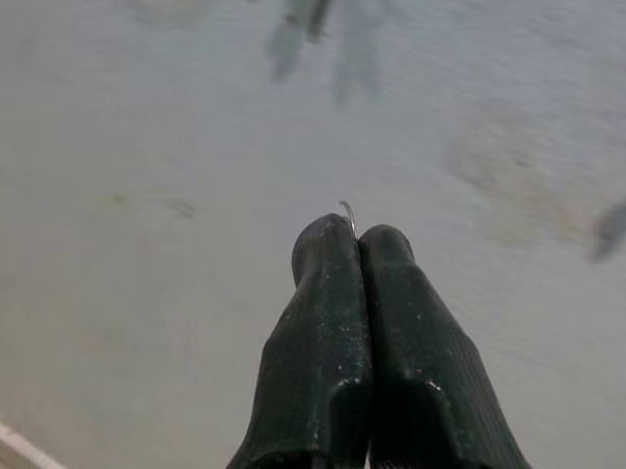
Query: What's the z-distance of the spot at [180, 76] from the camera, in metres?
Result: Around 0.352 metres
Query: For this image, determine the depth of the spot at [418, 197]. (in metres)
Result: Around 0.326 metres
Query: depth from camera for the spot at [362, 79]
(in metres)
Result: Around 0.304 metres
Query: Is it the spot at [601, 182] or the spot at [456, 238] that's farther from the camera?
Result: The spot at [456, 238]
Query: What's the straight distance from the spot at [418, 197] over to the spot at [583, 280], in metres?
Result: Around 0.138 metres
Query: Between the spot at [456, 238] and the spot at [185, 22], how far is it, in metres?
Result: Around 0.276 metres
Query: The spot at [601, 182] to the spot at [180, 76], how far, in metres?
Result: Around 0.333 metres
